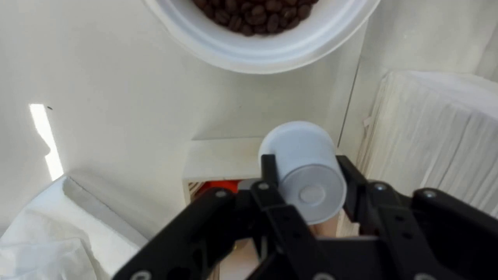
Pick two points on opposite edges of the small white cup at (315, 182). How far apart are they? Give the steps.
Real size: about 6.1 cm
Edge pixels: (279, 125), (336, 213)
Size in pixels = sqrt((336 - 279)^2 + (213 - 125)^2) = 105 px
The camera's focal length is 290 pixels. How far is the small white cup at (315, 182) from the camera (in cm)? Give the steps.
Depth = focal length * real size / size in pixels = 290 * 6.1 / 105 = 16.8 cm
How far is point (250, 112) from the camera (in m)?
0.258
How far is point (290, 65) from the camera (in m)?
0.184
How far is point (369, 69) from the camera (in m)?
0.249
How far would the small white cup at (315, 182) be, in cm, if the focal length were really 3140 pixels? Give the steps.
Depth = focal length * real size / size in pixels = 3140 * 6.1 / 105 = 182.4 cm
